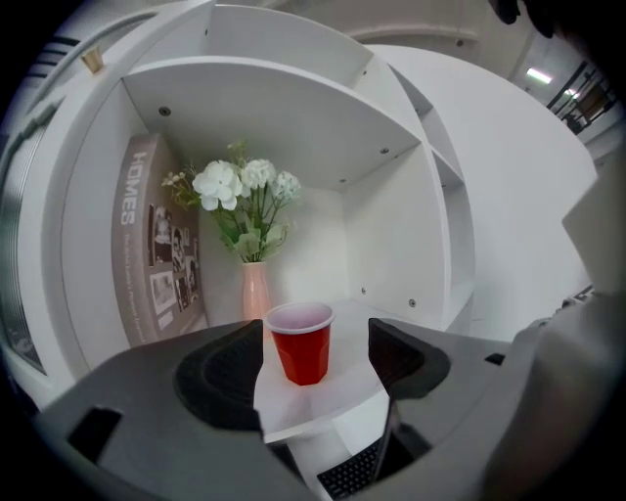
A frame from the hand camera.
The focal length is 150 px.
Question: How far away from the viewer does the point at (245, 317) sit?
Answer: ~22.0 centimeters

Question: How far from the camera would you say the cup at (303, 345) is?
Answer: ~11.3 centimeters

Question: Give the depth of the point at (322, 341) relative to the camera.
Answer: ~12.1 centimeters

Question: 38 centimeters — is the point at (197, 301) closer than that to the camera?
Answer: Yes

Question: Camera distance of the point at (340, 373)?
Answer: ~13.8 centimeters

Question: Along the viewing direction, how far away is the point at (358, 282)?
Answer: ~35.5 centimeters

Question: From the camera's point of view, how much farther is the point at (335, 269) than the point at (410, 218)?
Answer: ~14.8 centimeters

